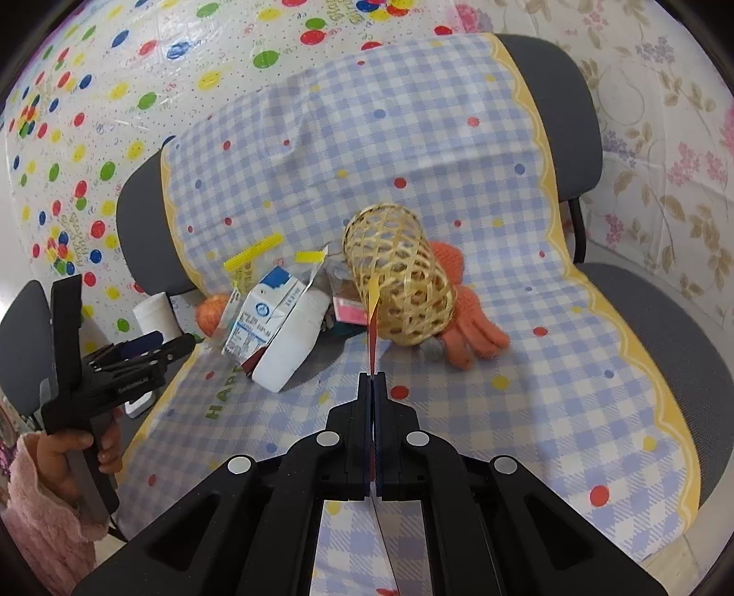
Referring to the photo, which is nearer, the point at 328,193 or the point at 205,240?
the point at 328,193

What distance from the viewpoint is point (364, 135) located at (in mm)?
308

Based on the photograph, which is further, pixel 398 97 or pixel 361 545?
pixel 398 97

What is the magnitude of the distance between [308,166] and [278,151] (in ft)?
0.159

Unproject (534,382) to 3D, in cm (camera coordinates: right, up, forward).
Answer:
(13.4, -5.7, 19.7)

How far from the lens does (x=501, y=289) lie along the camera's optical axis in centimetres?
31.8

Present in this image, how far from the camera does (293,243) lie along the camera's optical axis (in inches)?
14.81

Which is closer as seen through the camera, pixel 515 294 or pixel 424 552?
pixel 424 552

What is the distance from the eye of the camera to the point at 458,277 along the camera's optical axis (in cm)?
34.2

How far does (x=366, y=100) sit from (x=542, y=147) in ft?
0.778

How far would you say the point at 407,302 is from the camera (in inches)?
8.09

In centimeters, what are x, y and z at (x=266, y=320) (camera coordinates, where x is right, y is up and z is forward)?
(-9.8, -0.8, 25.5)

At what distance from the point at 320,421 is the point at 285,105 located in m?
0.390

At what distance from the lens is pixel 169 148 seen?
339 mm

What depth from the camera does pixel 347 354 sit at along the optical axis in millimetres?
277

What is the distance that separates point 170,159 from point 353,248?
1.276 feet

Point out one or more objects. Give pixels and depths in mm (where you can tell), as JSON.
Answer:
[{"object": "chair seat", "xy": [652, 303]}, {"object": "wicker basket", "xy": [400, 281], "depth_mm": 206}]

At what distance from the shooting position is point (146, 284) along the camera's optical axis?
0.432 meters
